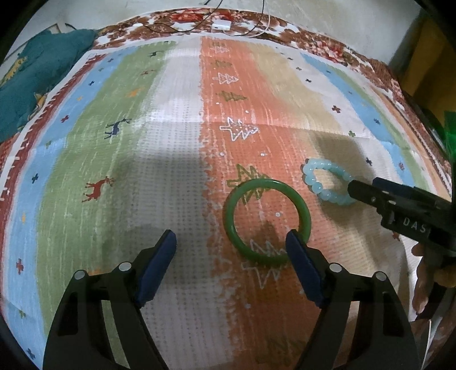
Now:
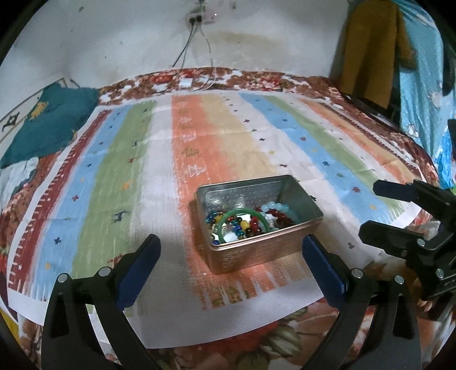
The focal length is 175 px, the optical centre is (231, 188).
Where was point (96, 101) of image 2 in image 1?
[90, 44]
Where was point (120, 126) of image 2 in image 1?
[104, 82]
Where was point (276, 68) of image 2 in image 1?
[336, 36]
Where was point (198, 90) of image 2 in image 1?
[241, 36]
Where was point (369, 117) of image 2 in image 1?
[426, 130]
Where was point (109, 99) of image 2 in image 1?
[108, 40]
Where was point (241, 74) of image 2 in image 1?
[297, 30]
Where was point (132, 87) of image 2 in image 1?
[143, 25]
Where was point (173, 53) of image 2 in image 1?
out of view
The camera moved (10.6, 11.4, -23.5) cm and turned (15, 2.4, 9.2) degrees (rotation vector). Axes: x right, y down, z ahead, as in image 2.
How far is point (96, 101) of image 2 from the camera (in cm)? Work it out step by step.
Match in image 1: (90, 44)
Lens distortion: too large to triangulate
Depth ≈ 62.8 cm
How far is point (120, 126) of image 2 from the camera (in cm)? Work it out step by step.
Match in image 1: (104, 82)
Lens distortion: too large to triangulate
Depth ≈ 47.9 cm
